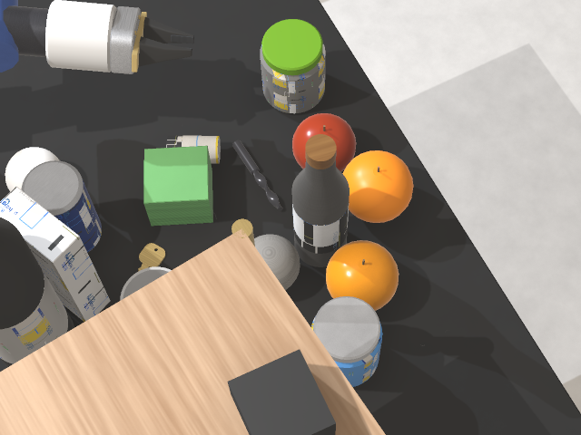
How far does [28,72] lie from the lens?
1.40m

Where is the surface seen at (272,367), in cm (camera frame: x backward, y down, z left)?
(-87.4, 11.7, 1.4)

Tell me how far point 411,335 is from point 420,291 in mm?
54

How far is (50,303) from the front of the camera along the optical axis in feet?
3.73

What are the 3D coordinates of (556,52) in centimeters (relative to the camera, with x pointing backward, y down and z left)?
(-241.4, -35.6, -57.1)

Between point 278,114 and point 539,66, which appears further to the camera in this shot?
point 539,66

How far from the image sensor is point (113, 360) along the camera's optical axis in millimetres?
916

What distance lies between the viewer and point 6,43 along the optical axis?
3.910 feet

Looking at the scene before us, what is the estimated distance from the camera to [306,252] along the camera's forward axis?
125.3 centimetres

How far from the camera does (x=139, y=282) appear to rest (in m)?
1.21

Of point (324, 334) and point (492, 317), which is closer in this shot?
point (324, 334)

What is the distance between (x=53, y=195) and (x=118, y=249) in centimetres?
13.3

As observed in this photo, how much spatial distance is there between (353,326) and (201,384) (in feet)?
0.91

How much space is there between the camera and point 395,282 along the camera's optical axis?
3.987 feet

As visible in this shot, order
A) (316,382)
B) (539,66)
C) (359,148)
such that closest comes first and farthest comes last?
(316,382) → (359,148) → (539,66)

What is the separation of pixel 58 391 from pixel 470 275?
541 millimetres

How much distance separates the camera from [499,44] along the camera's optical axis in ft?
7.96
